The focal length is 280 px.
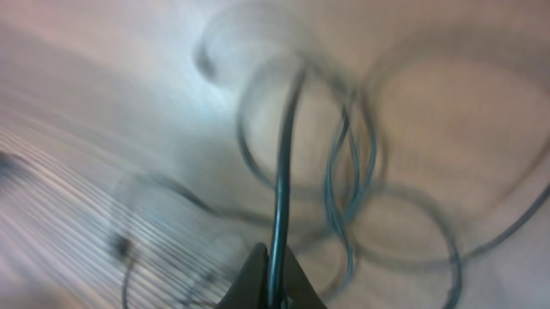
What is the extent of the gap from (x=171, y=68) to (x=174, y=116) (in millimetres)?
50

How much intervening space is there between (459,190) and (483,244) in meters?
0.039

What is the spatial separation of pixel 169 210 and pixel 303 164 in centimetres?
13.8

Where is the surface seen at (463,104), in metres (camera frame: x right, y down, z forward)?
(0.139, -0.036, 0.201)

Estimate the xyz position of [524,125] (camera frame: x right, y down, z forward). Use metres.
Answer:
(0.173, -0.019, 0.189)

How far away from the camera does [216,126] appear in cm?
26.0

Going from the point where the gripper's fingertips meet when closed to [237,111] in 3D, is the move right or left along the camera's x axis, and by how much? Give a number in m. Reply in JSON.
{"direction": "left", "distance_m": 0.031}

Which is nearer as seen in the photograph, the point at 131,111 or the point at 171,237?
the point at 171,237

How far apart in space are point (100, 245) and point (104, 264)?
0.068 feet

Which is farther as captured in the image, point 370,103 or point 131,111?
point 131,111

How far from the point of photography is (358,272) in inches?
8.38

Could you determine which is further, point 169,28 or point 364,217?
point 169,28

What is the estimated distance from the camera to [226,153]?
25.4 centimetres

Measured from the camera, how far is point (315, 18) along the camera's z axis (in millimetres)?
239

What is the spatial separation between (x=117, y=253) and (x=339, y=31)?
301 mm

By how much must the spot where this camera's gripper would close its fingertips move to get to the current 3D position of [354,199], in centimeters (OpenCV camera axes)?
(6.5, 0.1, 12.3)

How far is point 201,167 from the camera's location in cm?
26.1

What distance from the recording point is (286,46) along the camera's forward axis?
0.804ft

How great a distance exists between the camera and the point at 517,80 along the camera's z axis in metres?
0.192

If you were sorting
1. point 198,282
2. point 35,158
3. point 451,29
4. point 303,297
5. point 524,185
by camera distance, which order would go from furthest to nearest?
1. point 35,158
2. point 198,282
3. point 451,29
4. point 524,185
5. point 303,297

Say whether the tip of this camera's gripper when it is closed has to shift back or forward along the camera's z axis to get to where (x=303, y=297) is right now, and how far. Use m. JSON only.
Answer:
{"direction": "back", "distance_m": 0.036}

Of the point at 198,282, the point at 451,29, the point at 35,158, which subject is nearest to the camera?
the point at 451,29

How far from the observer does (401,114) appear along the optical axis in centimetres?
21.3

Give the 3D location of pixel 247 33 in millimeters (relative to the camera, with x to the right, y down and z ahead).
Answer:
(-23, -112, 258)

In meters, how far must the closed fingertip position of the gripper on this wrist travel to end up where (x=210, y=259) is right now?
0.176

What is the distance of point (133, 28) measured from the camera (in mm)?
300

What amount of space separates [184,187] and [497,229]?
250 millimetres
